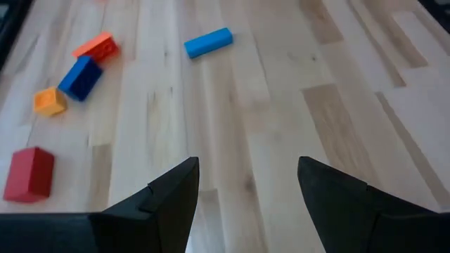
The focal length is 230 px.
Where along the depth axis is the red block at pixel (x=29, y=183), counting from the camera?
Around 10.1 inches.
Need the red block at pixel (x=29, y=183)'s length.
Around 2.5 inches.
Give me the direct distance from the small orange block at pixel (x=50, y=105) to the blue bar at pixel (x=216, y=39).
Around 10.3 inches.
